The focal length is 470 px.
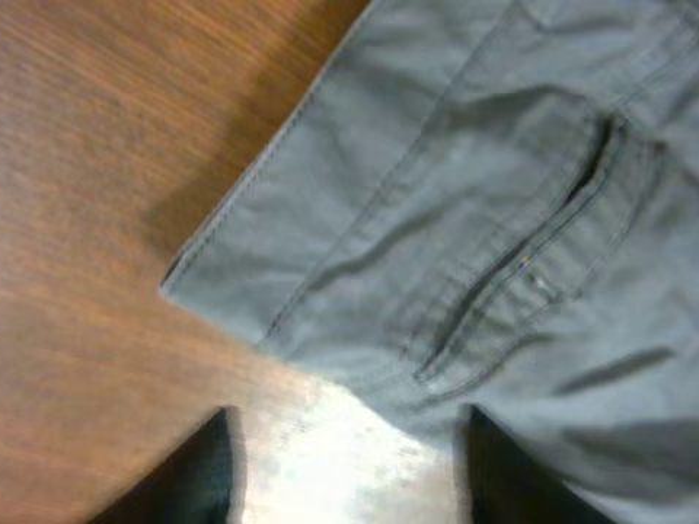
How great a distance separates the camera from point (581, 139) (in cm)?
17.3

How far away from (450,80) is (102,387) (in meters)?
0.161

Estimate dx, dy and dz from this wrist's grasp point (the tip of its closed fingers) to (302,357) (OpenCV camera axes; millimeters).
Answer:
(-18, 2, 85)

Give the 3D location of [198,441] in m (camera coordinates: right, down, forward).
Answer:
(-0.024, 0.029, 0.076)

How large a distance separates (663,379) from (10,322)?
11.01 inches

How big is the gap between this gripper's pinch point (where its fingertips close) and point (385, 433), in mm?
122

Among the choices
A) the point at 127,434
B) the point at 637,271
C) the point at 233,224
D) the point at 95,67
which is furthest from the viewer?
the point at 637,271

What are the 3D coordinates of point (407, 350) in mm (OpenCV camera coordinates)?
(23, 35, 187)

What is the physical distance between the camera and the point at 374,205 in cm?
16.5

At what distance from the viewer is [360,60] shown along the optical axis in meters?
0.146

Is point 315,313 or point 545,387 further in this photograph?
point 545,387

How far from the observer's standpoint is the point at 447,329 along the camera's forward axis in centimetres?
18.8

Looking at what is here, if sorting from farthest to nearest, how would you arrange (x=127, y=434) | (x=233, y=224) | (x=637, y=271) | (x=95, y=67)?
(x=637, y=271) → (x=127, y=434) → (x=233, y=224) → (x=95, y=67)

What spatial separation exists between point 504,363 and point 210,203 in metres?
0.136

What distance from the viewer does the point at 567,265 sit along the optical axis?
192 mm

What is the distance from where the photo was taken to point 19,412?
164 millimetres

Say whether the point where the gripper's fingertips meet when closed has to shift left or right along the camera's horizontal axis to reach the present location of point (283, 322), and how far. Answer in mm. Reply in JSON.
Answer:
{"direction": "left", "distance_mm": 24}

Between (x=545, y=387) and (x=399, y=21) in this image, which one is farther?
(x=545, y=387)

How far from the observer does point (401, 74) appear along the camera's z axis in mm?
151

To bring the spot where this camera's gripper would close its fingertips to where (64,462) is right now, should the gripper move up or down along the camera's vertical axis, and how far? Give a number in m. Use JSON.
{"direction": "down", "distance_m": 0.041}

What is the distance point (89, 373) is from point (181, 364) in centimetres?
3.1

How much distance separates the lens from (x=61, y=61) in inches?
5.06

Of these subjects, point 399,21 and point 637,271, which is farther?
point 637,271

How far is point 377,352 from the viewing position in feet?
0.606

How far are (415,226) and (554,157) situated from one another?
2.26 inches

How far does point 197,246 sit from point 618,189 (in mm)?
160

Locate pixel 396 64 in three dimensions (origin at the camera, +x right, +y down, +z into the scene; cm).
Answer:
(1.5, -6.3, 15.0)
